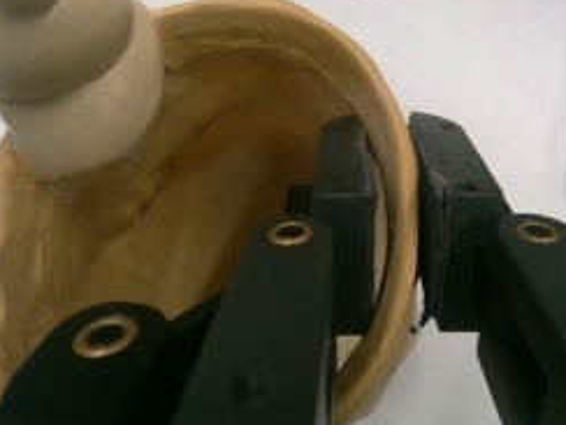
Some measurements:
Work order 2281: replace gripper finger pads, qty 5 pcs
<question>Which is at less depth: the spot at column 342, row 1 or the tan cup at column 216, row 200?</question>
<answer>The tan cup at column 216, row 200</answer>
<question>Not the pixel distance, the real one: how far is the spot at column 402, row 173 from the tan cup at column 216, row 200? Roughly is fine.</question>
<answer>59 mm</answer>
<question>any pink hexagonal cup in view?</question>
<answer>No, none in view.</answer>
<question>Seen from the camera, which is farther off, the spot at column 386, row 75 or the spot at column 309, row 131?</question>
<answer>The spot at column 386, row 75</answer>
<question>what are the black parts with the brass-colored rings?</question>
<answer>They're parts of the gripper, its black fingers and linkages.</answer>
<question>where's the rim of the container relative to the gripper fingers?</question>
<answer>The rim is between the two black gripper fingers.</answer>
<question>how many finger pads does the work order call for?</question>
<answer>It calls for 5 pcs.</answer>
